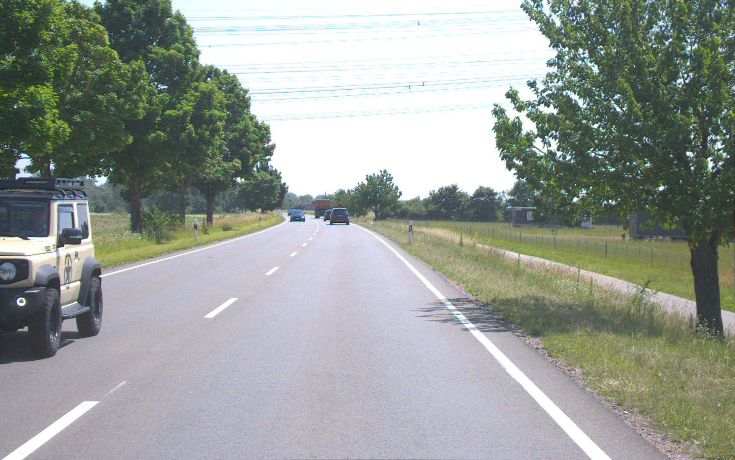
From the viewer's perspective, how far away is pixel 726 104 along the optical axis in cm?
1859

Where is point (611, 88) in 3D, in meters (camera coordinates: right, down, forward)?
(3.70, -2.03, 19.68)

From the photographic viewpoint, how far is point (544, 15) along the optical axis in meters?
22.1

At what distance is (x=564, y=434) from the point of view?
29.4 feet

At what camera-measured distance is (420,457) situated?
8.02 metres

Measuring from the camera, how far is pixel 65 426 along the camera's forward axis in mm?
9098

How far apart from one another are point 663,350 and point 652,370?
1969 mm

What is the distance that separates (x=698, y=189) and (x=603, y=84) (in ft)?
7.25

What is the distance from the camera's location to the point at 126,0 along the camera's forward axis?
5891cm

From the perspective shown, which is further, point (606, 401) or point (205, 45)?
point (205, 45)

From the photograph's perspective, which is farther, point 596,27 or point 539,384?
point 596,27

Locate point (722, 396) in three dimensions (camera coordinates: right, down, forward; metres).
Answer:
(3.04, 1.45, 11.15)

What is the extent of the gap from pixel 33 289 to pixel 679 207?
10184 mm

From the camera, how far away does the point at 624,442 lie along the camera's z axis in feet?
28.3

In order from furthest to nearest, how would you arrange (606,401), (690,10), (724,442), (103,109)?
(103,109) > (690,10) > (606,401) > (724,442)

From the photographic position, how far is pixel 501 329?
1662cm

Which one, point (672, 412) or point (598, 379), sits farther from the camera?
point (598, 379)

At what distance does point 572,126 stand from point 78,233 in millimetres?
8882

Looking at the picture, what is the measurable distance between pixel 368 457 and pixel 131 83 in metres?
36.0

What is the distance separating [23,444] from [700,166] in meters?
14.0

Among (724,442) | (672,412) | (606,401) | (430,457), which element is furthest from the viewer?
(606,401)

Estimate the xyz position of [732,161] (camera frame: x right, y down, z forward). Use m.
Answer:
(5.50, -0.95, 19.64)

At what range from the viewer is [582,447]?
8.40 m
